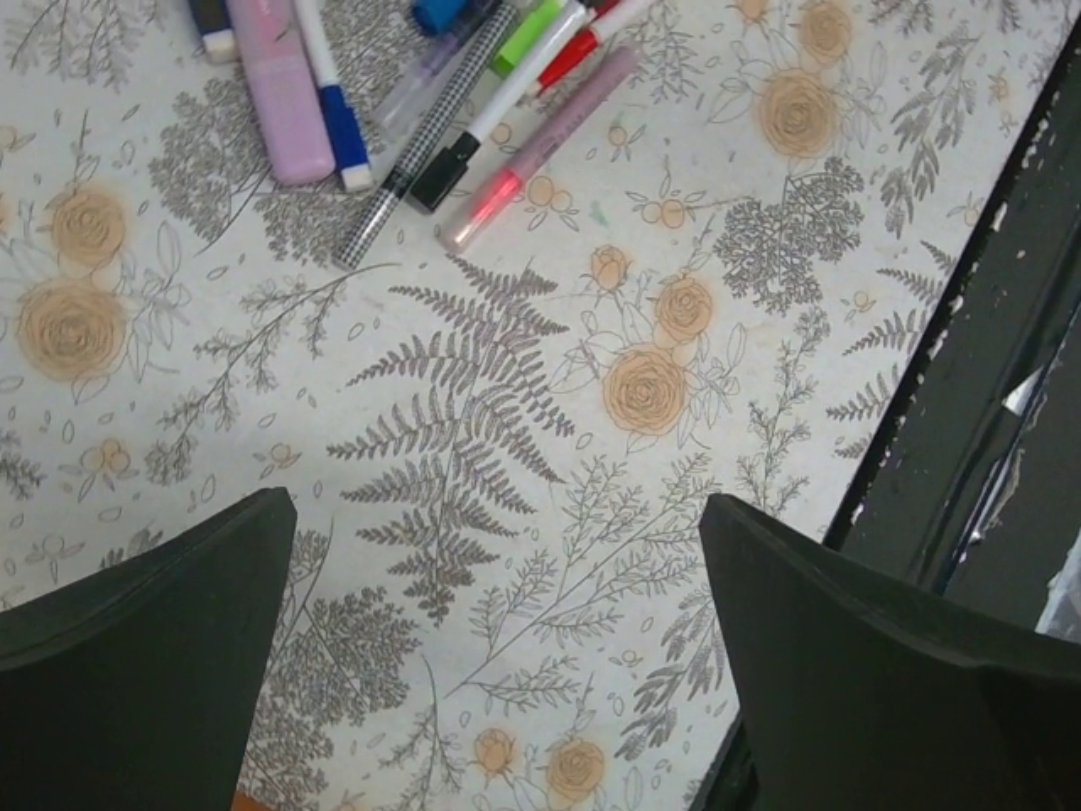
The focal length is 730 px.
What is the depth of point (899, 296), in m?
0.347
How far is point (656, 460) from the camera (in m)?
0.329
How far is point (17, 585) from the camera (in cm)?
28.3
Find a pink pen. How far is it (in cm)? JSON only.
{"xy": [281, 119], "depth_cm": 27.6}
